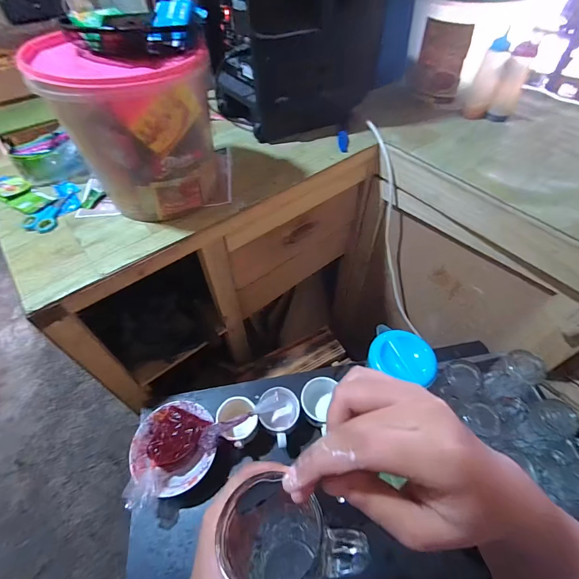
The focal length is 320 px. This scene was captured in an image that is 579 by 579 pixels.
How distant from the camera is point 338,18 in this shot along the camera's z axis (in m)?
0.633

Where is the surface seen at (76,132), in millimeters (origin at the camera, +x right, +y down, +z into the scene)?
(-326, -240, 494)

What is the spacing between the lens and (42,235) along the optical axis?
0.588 meters

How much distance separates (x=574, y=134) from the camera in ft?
2.469

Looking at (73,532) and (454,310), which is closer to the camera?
(454,310)

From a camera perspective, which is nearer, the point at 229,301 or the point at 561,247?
the point at 561,247

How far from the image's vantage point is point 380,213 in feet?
2.922

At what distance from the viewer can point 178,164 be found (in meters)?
0.536

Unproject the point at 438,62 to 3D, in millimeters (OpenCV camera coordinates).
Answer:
(368, -562, 800)

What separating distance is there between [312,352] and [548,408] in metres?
0.518

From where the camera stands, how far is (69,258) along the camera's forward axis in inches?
21.70

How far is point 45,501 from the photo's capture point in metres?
1.270

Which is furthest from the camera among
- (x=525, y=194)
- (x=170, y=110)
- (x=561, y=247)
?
(x=525, y=194)

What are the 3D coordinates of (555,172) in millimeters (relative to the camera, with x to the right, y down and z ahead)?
(545, -241, 664)

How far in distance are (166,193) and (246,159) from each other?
242 millimetres

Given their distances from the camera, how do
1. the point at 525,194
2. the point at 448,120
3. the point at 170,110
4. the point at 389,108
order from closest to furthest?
the point at 170,110 → the point at 525,194 → the point at 448,120 → the point at 389,108

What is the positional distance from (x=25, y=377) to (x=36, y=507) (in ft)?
1.893

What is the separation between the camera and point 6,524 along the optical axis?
4.011ft

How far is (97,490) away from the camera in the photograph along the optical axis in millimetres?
1319

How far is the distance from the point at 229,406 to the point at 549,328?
26.99 inches

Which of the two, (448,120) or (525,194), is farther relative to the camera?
(448,120)

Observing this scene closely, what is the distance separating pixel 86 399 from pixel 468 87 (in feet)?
6.042

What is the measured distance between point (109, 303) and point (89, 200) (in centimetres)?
21.1
